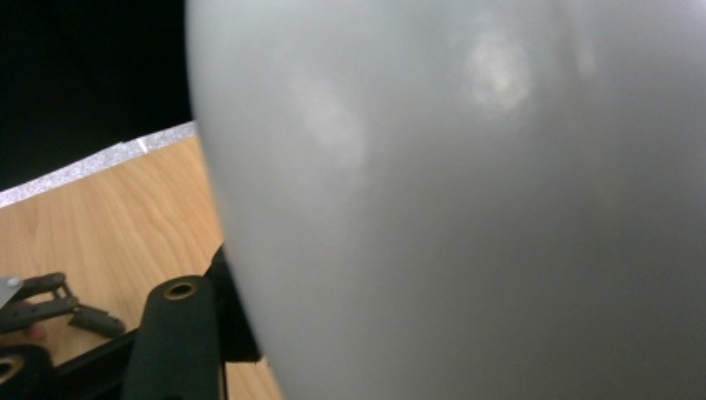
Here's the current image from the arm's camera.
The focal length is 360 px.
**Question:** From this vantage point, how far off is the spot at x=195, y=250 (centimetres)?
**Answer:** 37.5 cm

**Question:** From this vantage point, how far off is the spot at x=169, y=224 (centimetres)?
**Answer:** 39.9 cm

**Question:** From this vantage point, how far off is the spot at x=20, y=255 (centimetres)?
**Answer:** 37.0 cm

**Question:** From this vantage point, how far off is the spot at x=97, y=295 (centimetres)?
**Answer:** 34.1 cm

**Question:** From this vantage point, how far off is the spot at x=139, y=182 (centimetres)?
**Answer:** 44.2 cm

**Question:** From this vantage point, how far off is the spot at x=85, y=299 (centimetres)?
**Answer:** 33.8 cm

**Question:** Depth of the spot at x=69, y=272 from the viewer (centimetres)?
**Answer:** 35.7 cm

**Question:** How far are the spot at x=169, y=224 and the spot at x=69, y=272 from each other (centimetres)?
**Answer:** 10.0 cm

